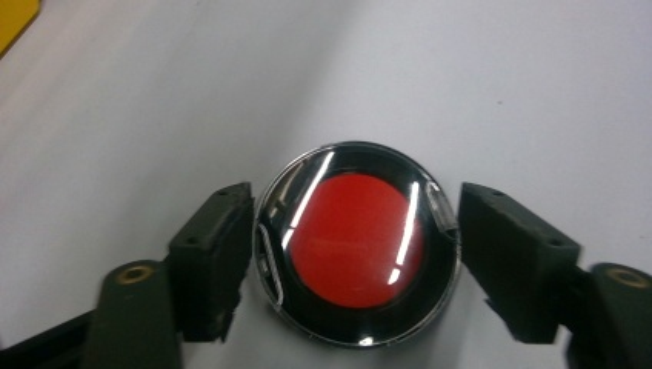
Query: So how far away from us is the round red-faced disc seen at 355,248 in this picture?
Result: around 9.0 cm
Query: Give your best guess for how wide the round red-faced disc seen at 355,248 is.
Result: around 3.4 cm
